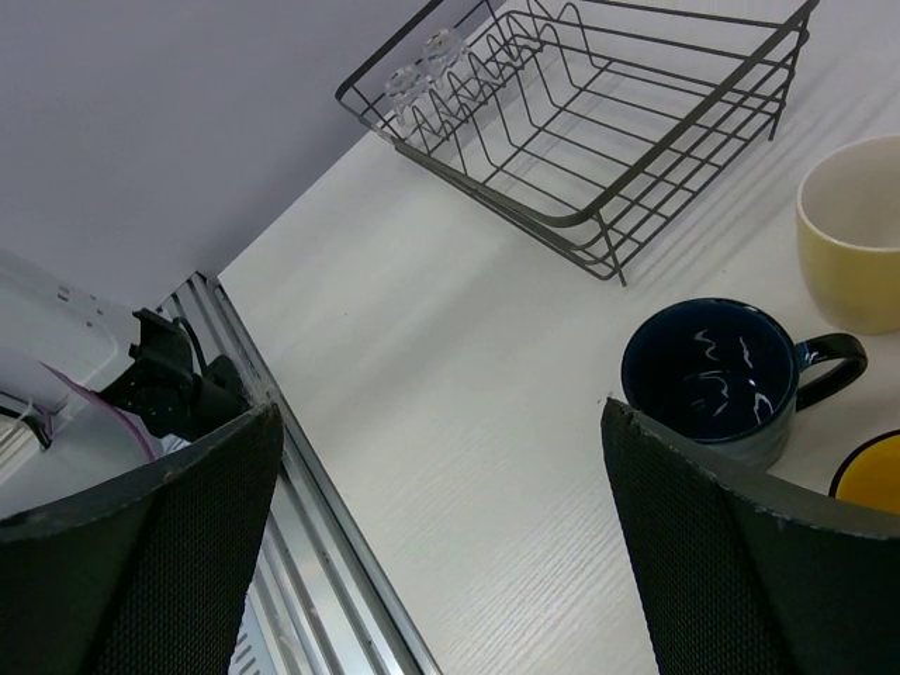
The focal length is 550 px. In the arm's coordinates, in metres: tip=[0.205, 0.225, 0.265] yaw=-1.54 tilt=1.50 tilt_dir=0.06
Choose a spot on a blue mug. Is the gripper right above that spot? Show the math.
Blue mug: at (709, 373)
Where the gripper would land: (630, 592)
Offset right in the picture ≈ 0.080 m
Offset up in the picture ≈ 0.118 m
Picture right, in the arm's axes = (cos(yaw), sin(yaw)) = (cos(-1.54), sin(-1.54)) = (0.031, -1.000)
Picture up, in the arm's axes = (-sin(yaw), cos(yaw)) = (1.000, 0.031)
Move = offset right × picture right + offset up × picture up = 0.080 × (0.031, -1.000) + 0.118 × (1.000, 0.031) = (0.120, -0.076) m
Goal = tip + move = (0.205, 0.225) + (0.120, -0.076) = (0.325, 0.149) m
Length of the move = √(0.120² + (-0.076)²) = 0.142 m
Lined up (within 0.02 m)? 0.142 ≥ 0.02, so no
